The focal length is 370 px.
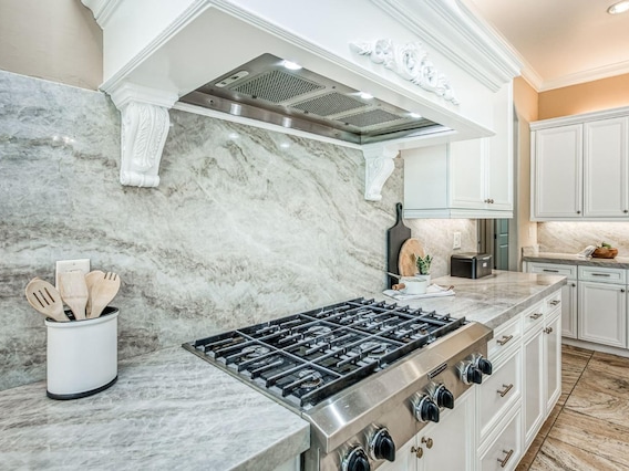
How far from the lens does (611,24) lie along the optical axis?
2.93m

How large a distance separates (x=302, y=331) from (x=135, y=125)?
84 cm

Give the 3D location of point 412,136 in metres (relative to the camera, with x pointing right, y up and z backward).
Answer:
(0.46, 0.46, -1.74)

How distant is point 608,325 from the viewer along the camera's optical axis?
135 inches

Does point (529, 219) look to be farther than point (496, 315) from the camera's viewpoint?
Yes

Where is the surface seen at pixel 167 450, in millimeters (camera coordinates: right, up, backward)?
(-263, -388, -686)

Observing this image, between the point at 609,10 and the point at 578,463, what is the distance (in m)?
3.10

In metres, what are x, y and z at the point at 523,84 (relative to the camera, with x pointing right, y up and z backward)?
(2.20, 1.59, -3.86)

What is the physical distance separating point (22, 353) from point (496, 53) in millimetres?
1928

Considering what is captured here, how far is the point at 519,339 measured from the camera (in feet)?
5.86

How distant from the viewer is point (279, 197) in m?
1.53

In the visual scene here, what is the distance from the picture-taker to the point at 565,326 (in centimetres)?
366

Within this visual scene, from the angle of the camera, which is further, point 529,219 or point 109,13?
point 529,219

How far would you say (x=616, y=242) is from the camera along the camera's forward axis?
374 cm

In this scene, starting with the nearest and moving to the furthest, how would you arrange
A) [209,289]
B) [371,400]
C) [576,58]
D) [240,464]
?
1. [240,464]
2. [371,400]
3. [209,289]
4. [576,58]

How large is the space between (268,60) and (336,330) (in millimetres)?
885

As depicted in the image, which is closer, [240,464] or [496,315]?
[240,464]

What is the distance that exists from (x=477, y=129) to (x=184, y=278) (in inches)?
53.8

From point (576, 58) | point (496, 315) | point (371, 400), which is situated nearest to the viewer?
point (371, 400)

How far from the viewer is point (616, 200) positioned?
3.52m

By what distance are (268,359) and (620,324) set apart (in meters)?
3.76

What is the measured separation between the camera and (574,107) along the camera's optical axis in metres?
4.00

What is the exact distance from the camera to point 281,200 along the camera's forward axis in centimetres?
154
